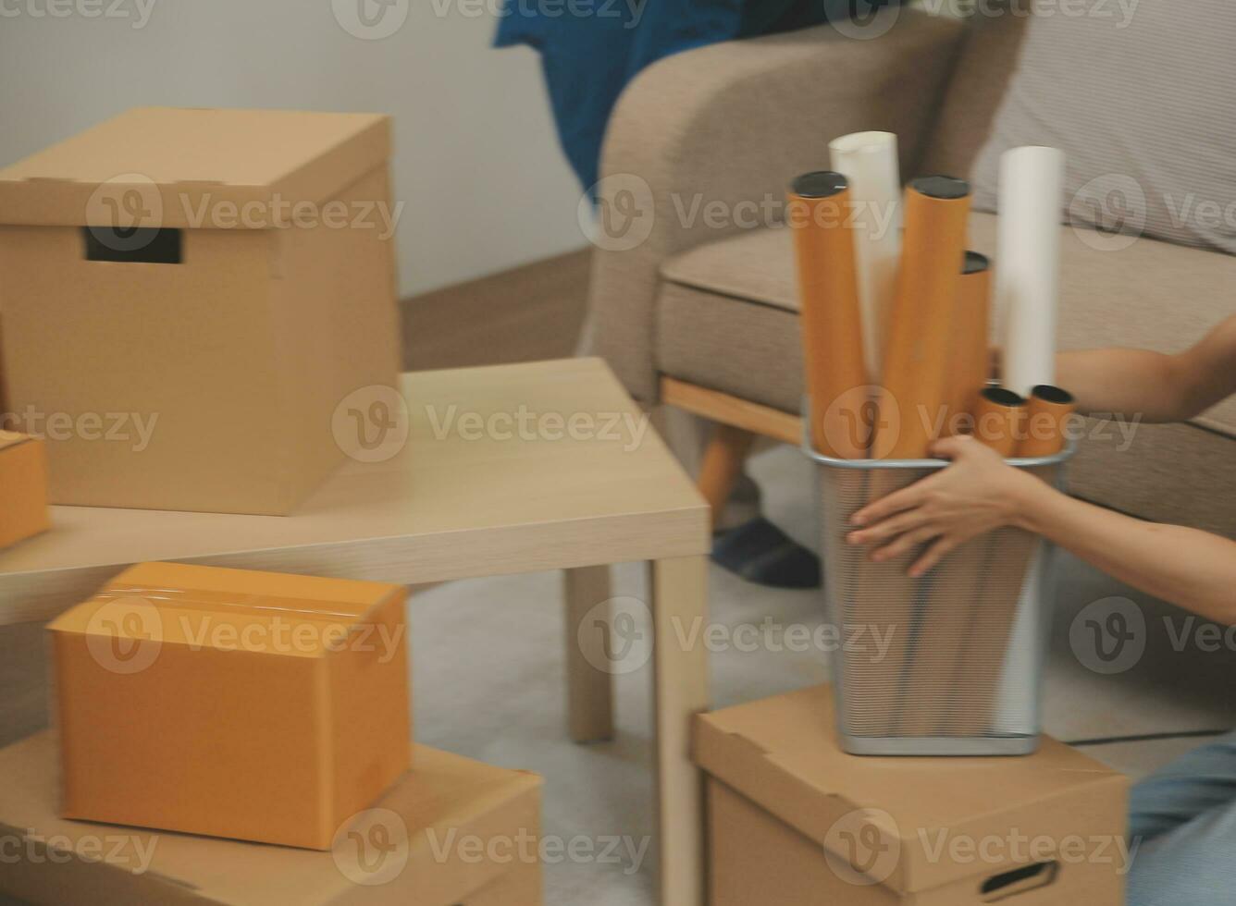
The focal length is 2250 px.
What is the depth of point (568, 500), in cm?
228.7
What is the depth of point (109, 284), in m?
2.21
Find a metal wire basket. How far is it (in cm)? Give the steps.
Location: (933, 626)
Opposite edges: (882, 460), (975, 754)
Size in pixels = sqrt((975 - 882)^2 + (754 - 460)^2) = 308 px
Actual size: about 30.4 cm
Distance = focal length * actual size / size in pixels = 2250 * 30.4 / 308 = 222.1 cm
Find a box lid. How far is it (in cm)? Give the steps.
Location: (893, 790)
Opposite edges: (692, 753), (1122, 824)
Size in pixels = sqrt((1122 - 692)^2 + (824 - 753)^2) = 436 px
Actual size: about 42.6 cm
Distance = focal length * actual size / size in pixels = 2250 * 42.6 / 436 = 219.8 cm
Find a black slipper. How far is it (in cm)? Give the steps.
Location: (766, 557)
Opposite edges: (714, 540), (819, 574)
Size in pixels = sqrt((819 - 714)^2 + (574 - 540)^2) = 110 px
Actual size: about 16.5 cm
Distance = focal length * actual size / size in pixels = 2250 * 16.5 / 110 = 337.5 cm
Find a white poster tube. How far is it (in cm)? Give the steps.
Location: (1030, 264)
Opposite edges: (1025, 395), (1032, 146)
Size in pixels = sqrt((1032 - 1025)^2 + (395 - 146)^2) = 249 px
Actual size: about 24.3 cm
Distance = focal length * actual size / size in pixels = 2250 * 24.3 / 249 = 219.6 cm
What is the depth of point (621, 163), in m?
3.10
